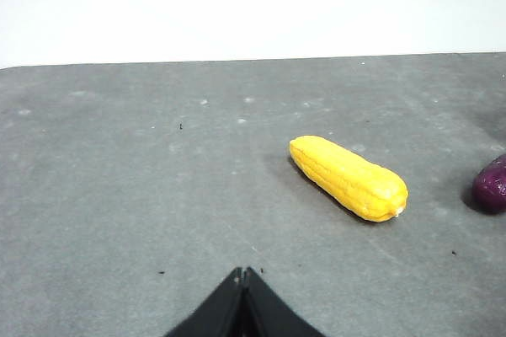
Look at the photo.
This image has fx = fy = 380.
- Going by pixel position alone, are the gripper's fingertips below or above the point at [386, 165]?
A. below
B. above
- A
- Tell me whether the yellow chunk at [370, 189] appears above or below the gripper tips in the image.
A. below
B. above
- B
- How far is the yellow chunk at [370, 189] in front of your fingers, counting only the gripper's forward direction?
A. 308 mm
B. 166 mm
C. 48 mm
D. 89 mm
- B
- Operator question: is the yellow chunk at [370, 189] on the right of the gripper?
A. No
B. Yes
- B
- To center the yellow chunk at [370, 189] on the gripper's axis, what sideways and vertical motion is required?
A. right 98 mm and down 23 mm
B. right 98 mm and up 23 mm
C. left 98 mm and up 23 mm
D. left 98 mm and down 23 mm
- A
